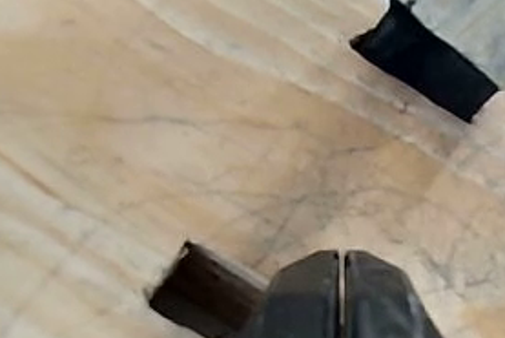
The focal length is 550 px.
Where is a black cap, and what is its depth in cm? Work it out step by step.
Position in the image: (436, 57)
Endpoints: (378, 24), (477, 113)
Size in pixels = √((477 − 378)² + (113 − 24)²) = 133 px
True size ≈ 3.6 cm
Distance = focal length × true size ÷ size in pixels = 550 × 3.6 ÷ 133 = 14.9 cm
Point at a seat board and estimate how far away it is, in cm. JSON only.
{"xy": [0, 79], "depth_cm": 9.7}
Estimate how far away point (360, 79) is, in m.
0.14
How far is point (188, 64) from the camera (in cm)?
11.8
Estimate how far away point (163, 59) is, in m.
0.12
